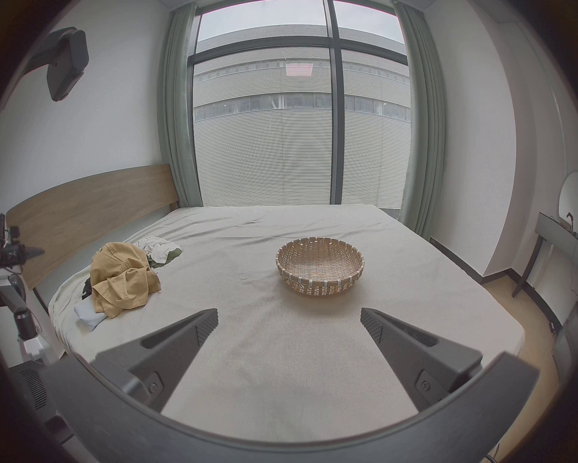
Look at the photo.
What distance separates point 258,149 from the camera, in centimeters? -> It's about 134.1 centimeters away.
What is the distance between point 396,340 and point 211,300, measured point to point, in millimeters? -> roughly 481 millimeters
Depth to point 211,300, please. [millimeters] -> 416 millimeters from the camera.
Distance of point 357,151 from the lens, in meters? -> Somewhere near 1.221 meters.
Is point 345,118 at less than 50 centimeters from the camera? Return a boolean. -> false
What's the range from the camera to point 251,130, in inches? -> Looks like 50.2 inches.
